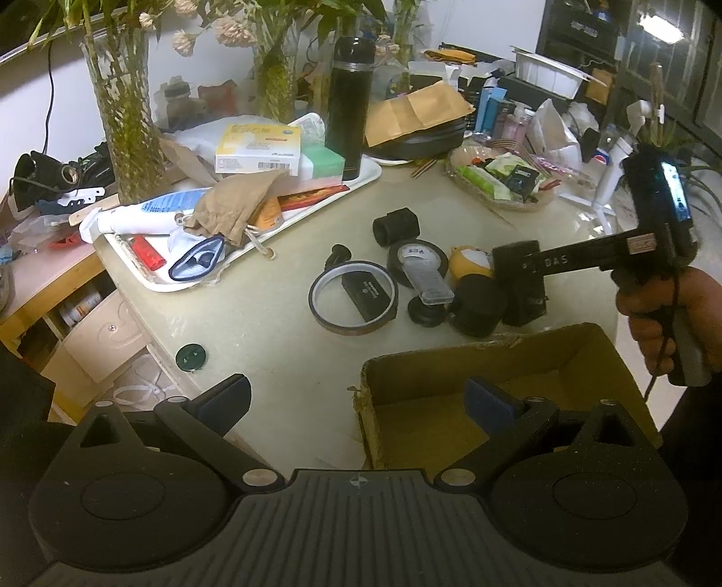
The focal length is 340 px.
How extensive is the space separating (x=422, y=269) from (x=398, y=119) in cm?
32.6

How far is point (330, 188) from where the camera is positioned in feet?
1.581

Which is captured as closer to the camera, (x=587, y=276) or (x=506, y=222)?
(x=587, y=276)

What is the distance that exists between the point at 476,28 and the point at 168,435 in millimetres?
1701

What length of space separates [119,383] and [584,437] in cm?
92.1

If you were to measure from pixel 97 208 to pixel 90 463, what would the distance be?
50.3 cm

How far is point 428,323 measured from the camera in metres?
0.335

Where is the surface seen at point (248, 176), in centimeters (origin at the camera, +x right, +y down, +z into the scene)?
(-12.9, -14.8, 36.5)

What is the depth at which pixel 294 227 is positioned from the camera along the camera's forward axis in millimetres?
438

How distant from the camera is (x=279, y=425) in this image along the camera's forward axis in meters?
0.256

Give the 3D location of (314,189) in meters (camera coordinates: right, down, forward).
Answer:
(-0.064, -0.168, 0.484)

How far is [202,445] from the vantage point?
0.226ft

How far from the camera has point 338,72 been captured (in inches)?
15.97

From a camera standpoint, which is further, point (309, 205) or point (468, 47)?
point (468, 47)

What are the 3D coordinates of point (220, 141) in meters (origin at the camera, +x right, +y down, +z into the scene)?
(-0.183, -0.214, 0.385)

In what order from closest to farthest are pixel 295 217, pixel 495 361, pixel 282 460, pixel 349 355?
pixel 282 460 → pixel 495 361 → pixel 349 355 → pixel 295 217

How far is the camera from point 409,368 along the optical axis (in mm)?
234

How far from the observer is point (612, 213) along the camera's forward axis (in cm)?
60.5

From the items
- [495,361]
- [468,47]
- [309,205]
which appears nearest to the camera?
[495,361]

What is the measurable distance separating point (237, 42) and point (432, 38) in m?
1.530

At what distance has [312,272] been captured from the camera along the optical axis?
383 mm

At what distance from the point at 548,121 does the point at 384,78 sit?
0.426m

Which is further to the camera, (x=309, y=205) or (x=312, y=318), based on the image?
(x=309, y=205)
